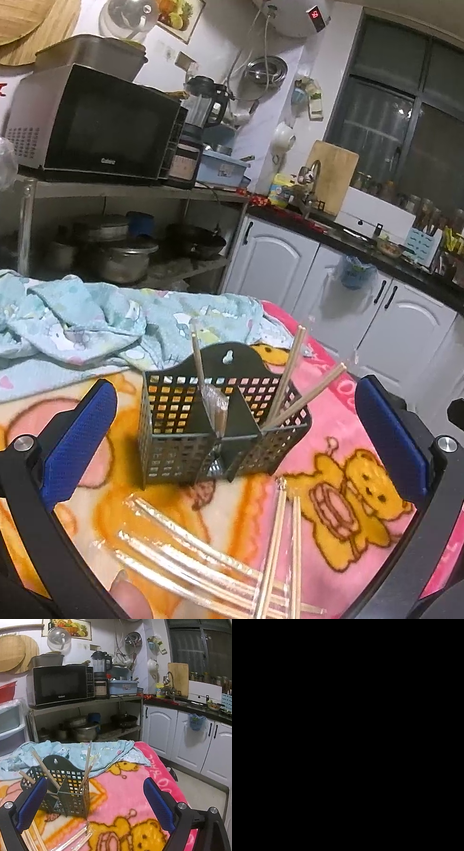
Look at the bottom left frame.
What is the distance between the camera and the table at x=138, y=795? roughly 378 millimeters
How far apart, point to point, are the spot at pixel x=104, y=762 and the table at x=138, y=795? roughly 204 millimeters
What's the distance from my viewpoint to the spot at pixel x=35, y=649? roughly 781 millimeters
